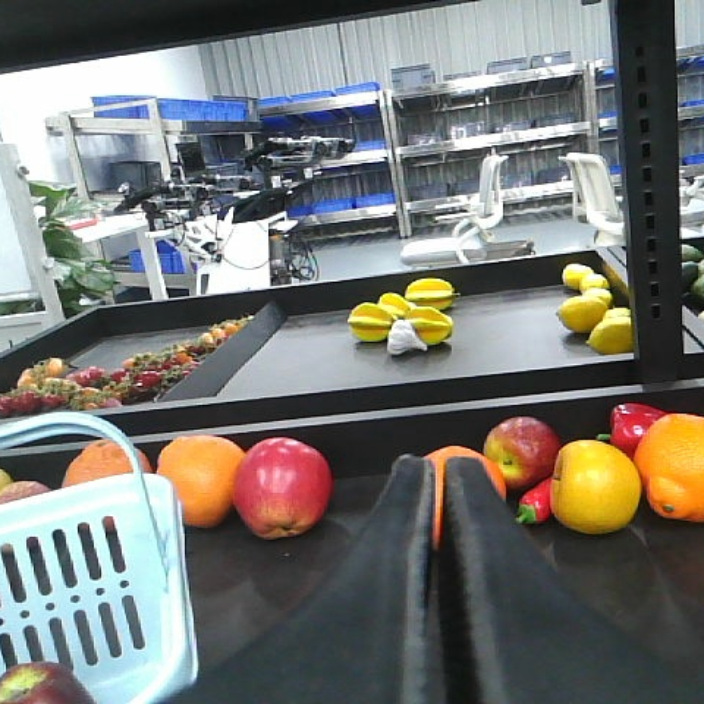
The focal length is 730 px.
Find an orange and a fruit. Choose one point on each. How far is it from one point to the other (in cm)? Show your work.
Orange: at (690, 458), depth ~ 63.5 cm
Fruit: at (594, 487), depth ~ 63.3 cm
Gap across the image ~ 8.6 cm
Depth gap = 63.5 - 63.3 = 0.2 cm
Distance = sqrt(gap across the image**2 + depth gap**2) = sqrt(8.6**2 + 0.2**2) = 8.6 cm
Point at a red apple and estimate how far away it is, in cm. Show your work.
Position in the image: (285, 477)
Edges: (265, 538), (298, 440)
Span in pixels = sqrt((298 - 265)**2 + (538 - 440)**2) = 103 px
Actual span ~ 10.0 cm
Distance from the camera = focal length * actual span / span in pixels = 730 * 10.0 / 103 = 70.9 cm
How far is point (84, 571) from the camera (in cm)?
53.5
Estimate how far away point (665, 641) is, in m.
0.53
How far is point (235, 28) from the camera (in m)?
0.89
